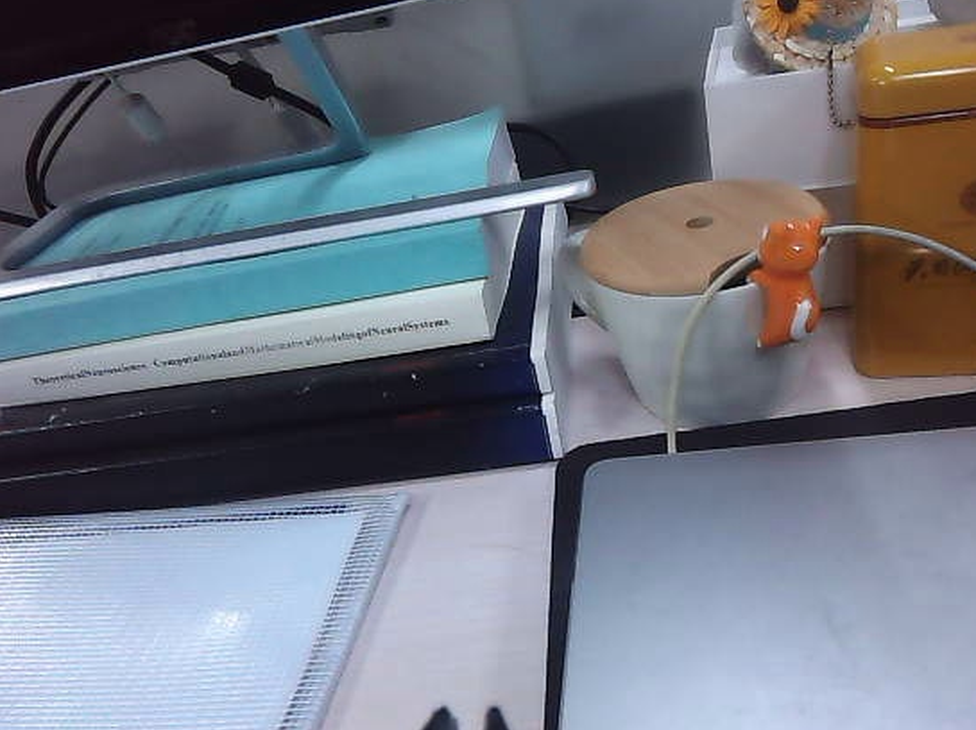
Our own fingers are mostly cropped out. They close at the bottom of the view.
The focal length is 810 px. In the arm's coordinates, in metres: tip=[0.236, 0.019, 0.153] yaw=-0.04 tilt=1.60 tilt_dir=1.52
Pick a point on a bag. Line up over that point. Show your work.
Bag: at (149, 675)
Spot straight below the gripper: below the picture
Error right in the picture: about -0.167 m
Error up in the picture: about 0.142 m
Picture right, in the arm's axes = (cos(yaw), sin(yaw)) = (cos(-0.04), sin(-0.04)) = (0.999, -0.040)
Picture up, in the arm's axes = (-sin(yaw), cos(yaw)) = (0.040, 0.999)
Move = error right * picture right + error up * picture up = -0.167 * (0.999, -0.040) + 0.142 * (0.040, 0.999) = (-0.161, 0.149) m
New position = tip + move = (0.236, 0.019) + (-0.161, 0.149) = (0.075, 0.168) m
Distance to move = sqrt((-0.161)^2 + 0.149^2) = 0.219 m
Lined up already (within 0.02 m)? 0.219 >= 0.02, so no
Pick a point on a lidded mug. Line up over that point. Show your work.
Lidded mug: at (688, 296)
Spot straight below the gripper: below the picture
Error right in the picture: about 0.049 m
Error up in the picture: about 0.231 m
Picture right, in the arm's axes = (cos(yaw), sin(yaw)) = (cos(-0.04), sin(-0.04)) = (0.999, -0.040)
Picture up, in the arm's axes = (-sin(yaw), cos(yaw)) = (0.040, 0.999)
Move = error right * picture right + error up * picture up = 0.049 * (0.999, -0.040) + 0.231 * (0.040, 0.999) = (0.058, 0.229) m
New position = tip + move = (0.236, 0.019) + (0.058, 0.229) = (0.294, 0.248) m
Distance to move = sqrt(0.058^2 + 0.229^2) = 0.236 m
Lined up already (within 0.02 m)? 0.236 >= 0.02, so no
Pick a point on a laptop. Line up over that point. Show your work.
Laptop: at (846, 621)
Spot straight below the gripper: below the picture
Error right in the picture: about 0.072 m
Error up in the picture: about 0.109 m
Picture right, in the arm's axes = (cos(yaw), sin(yaw)) = (cos(-0.04), sin(-0.04)) = (0.999, -0.040)
Picture up, in the arm's axes = (-sin(yaw), cos(yaw)) = (0.040, 0.999)
Move = error right * picture right + error up * picture up = 0.072 * (0.999, -0.040) + 0.109 * (0.040, 0.999) = (0.076, 0.106) m
New position = tip + move = (0.236, 0.019) + (0.076, 0.106) = (0.312, 0.125) m
Distance to move = sqrt(0.076^2 + 0.106^2) = 0.130 m
Lined up already (within 0.02 m)? 0.130 >= 0.02, so no
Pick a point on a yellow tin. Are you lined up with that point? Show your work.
Yellow tin: at (971, 190)
Spot straight below the gripper: below the picture
Error right in the picture: about 0.162 m
Error up in the picture: about 0.253 m
Picture right, in the arm's axes = (cos(yaw), sin(yaw)) = (cos(-0.04), sin(-0.04)) = (0.999, -0.040)
Picture up, in the arm's axes = (-sin(yaw), cos(yaw)) = (0.040, 0.999)
Move = error right * picture right + error up * picture up = 0.162 * (0.999, -0.040) + 0.253 * (0.040, 0.999) = (0.172, 0.246) m
New position = tip + move = (0.236, 0.019) + (0.172, 0.246) = (0.408, 0.265) m
Distance to move = sqrt(0.172^2 + 0.246^2) = 0.300 m
Lined up (within 0.02 m)? 0.300 >= 0.02, so no
